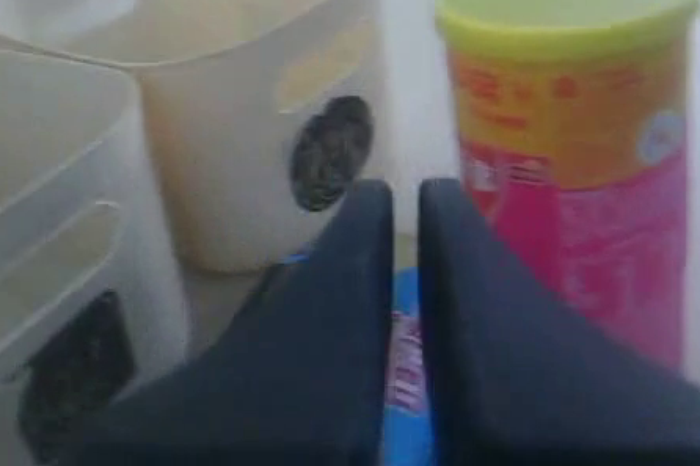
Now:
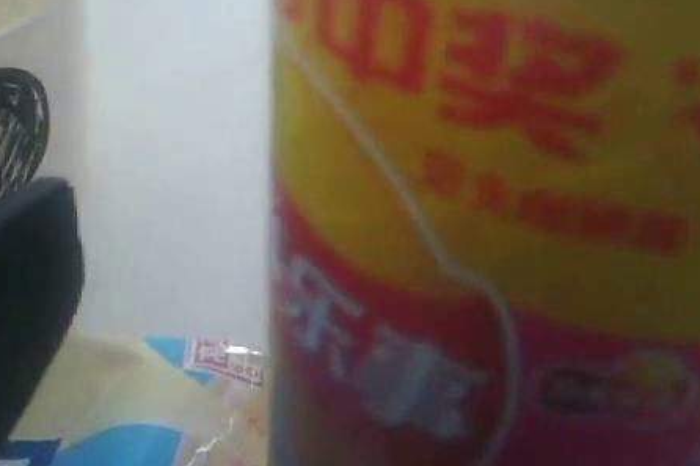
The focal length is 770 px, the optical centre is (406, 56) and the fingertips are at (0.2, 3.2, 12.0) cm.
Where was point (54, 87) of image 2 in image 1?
[372, 101]
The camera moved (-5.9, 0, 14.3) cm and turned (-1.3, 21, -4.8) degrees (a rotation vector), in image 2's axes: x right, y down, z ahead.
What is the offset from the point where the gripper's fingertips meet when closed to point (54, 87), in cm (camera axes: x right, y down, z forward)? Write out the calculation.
In image 1: (372, 101)
Lens distortion: small, but the parallax is too slight for a reliable depth
Estimated depth ≈ 27.9 cm
Right of the camera ≈ -12.6 cm
Down from the camera ≈ 1.1 cm
Offset = (right, down, depth) − fingertips = (-12.6, 1.1, 27.9) − (0.2, 3.2, 12.0) = (-12.8, -2.1, 15.9) cm
Between the fingers? no
